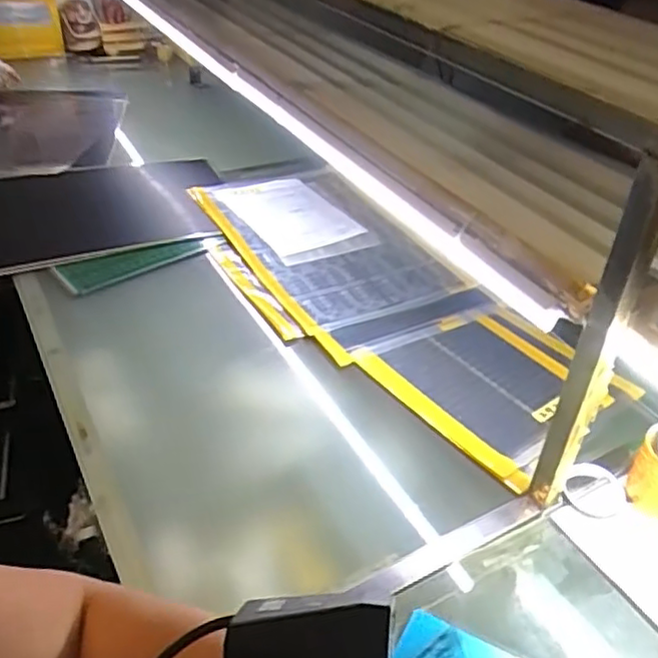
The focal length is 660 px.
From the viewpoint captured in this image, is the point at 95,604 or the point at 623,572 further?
the point at 623,572

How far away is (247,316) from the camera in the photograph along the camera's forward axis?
113.6 cm

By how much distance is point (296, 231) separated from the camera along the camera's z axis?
4.452 ft

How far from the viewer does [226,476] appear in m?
1.001

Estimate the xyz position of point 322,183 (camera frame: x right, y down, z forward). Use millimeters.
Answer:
(-13, -328, 1501)

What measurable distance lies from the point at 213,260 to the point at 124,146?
909mm

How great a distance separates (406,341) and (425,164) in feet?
0.935

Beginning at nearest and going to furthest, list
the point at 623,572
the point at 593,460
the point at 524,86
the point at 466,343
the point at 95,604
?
the point at 95,604
the point at 524,86
the point at 623,572
the point at 593,460
the point at 466,343

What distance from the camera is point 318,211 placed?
1390mm

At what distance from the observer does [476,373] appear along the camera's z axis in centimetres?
104.0

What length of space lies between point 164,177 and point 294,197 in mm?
295

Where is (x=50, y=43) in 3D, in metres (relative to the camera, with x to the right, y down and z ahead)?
(-0.818, -0.841, 2.013)

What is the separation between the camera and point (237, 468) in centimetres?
101.3

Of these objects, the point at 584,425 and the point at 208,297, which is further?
the point at 208,297

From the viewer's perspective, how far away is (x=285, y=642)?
27.6cm

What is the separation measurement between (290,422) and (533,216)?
49.5cm

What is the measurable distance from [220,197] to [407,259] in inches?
17.39

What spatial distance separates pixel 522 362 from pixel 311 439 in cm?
36.9

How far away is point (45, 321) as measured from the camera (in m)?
1.053

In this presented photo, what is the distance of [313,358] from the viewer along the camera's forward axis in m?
1.071

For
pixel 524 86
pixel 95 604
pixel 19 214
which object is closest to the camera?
pixel 95 604

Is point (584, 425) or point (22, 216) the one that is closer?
point (584, 425)

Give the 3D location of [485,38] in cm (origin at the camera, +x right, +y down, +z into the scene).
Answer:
(20.5, -38.0, 86.0)
